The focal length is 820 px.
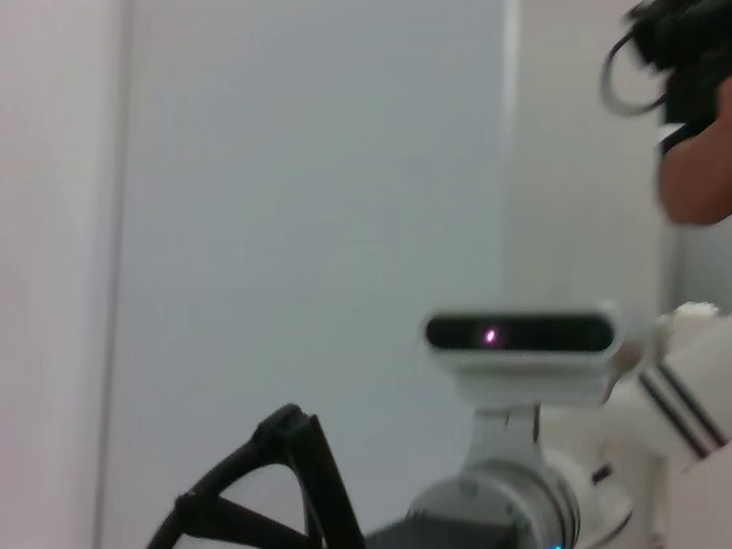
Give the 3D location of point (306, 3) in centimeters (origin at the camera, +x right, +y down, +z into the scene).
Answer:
(-6.2, -28.5, 87.3)

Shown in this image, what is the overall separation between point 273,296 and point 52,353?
0.702 feet

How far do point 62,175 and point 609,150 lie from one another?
1431 mm

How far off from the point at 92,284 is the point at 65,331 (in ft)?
0.230

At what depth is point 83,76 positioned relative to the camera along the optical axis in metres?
0.828

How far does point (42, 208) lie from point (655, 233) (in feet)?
4.852

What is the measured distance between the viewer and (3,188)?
0.683 meters

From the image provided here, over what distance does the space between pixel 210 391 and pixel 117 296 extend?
144 millimetres

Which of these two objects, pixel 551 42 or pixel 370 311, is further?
pixel 551 42

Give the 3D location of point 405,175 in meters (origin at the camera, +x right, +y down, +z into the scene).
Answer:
(0.039, -0.099, 0.822)

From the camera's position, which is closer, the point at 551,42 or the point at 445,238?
the point at 445,238

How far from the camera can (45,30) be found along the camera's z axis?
0.760 meters

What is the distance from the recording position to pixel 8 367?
67.0 centimetres

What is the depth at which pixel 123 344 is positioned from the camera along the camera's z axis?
851mm

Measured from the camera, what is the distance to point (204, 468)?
81.4cm

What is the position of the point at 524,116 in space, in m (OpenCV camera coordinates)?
(0.367, -0.367, 1.933)

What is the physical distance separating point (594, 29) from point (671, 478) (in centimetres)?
102.8

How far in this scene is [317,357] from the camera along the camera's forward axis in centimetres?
80.9

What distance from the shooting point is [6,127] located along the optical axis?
2.275ft

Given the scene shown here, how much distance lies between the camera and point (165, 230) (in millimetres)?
863
